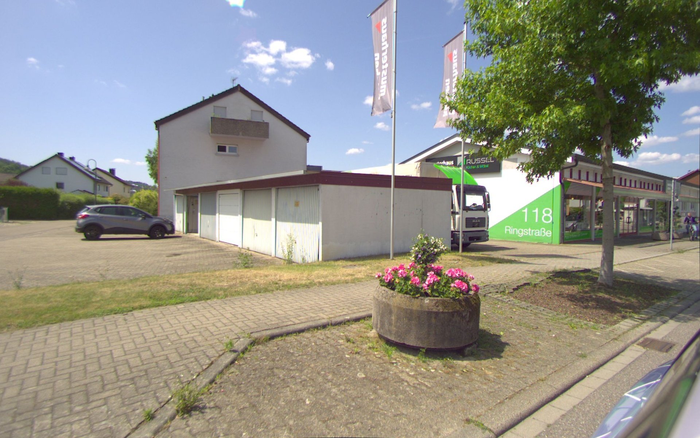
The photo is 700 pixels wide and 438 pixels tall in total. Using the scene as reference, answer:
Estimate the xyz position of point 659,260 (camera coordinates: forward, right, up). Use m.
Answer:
(11.74, 10.19, -1.43)

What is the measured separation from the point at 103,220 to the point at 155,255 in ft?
22.3

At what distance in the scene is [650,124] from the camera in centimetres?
707

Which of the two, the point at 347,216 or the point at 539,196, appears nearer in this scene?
the point at 347,216

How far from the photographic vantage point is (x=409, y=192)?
37.2 feet

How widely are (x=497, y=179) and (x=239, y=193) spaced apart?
14.7 metres

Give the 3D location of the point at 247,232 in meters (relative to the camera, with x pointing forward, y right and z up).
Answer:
(13.34, -3.60, -0.63)

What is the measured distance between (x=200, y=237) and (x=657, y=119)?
1722 centimetres

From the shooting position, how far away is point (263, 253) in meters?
12.2

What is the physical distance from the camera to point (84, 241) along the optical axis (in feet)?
50.5

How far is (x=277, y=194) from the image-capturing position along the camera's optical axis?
11.4 meters

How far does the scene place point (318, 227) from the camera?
9535 millimetres

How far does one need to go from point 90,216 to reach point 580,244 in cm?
2262

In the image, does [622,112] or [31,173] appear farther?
[31,173]

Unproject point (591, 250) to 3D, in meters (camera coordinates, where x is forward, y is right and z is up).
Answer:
(14.12, 9.59, -1.32)

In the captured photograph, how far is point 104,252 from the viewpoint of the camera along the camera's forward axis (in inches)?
466

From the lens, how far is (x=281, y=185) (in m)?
11.1

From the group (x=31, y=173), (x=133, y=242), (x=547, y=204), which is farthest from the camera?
(x=31, y=173)

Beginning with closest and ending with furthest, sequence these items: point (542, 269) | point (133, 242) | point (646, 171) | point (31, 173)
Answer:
1. point (542, 269)
2. point (133, 242)
3. point (646, 171)
4. point (31, 173)

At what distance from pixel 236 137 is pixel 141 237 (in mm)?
12150

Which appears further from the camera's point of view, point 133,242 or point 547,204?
point 547,204

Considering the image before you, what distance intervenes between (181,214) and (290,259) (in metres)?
13.9

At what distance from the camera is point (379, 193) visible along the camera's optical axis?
10562mm
